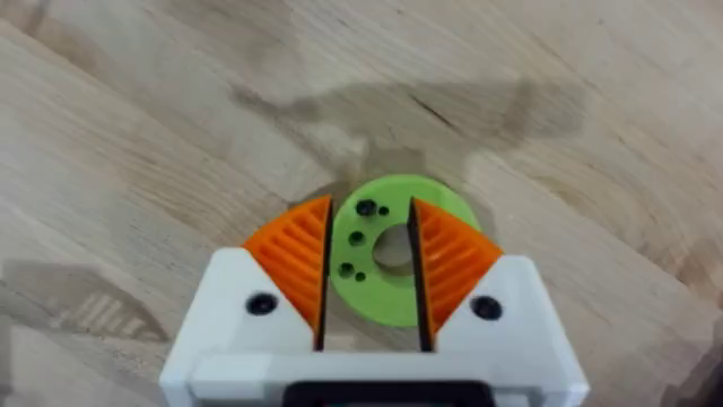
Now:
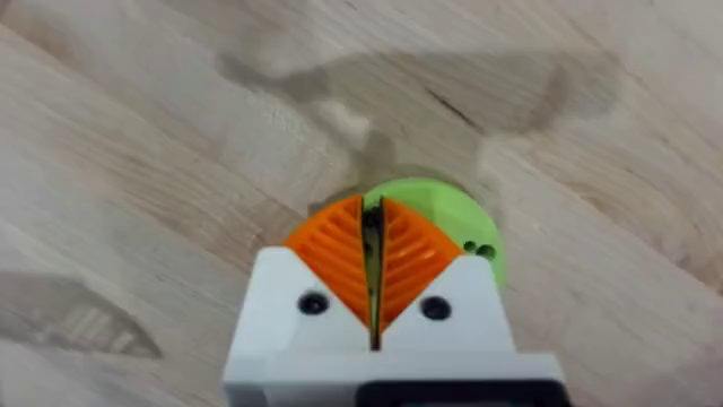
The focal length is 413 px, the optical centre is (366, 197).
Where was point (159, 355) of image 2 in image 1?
[165, 339]
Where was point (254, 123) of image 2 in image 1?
[258, 126]
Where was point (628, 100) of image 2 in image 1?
[587, 104]
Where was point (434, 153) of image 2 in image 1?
[418, 152]
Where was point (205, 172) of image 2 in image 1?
[212, 169]
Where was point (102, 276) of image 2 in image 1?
[115, 266]
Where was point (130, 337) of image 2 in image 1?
[139, 322]
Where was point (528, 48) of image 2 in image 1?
[498, 59]
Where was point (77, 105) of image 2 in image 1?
[98, 110]
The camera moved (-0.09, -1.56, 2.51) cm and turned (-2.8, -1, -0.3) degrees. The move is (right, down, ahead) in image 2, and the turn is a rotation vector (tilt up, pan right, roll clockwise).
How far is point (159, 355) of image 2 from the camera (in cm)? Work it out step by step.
Same point in image 1: (165, 339)
Lens distortion: small
Corrected for the turn = (165, 339) rotated by (2.8, 1, 0.3) degrees = (176, 315)
Shift in y = 315 - 355 = -40 px
Pixels from centre = 315 - 197 = 118 px
Depth = (focal length * move down - pixels from centre * move ahead) / shift = (413 * (-1.56) - 118 * 2.51) / (-40) = (-644.28 - 296.18) / (-40) = -940.46 / (-40) = 23.5 cm
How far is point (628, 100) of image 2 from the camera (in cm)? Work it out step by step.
Same point in image 1: (587, 104)
Lens distortion: small
Corrected for the turn = (587, 104) rotated by (2.8, 1, 0.3) degrees = (600, 83)
Shift in x = 600 - 628 = -28 px
Pixels from centre = 600 - 366 = 234 px
Depth = (focal length * move right - pixels from centre * move ahead) / shift = (413 * (-0.09) - 234 * 2.51) / (-28) = (-37.17 - 587.34) / (-28) = -624.51 / (-28) = 22.3 cm
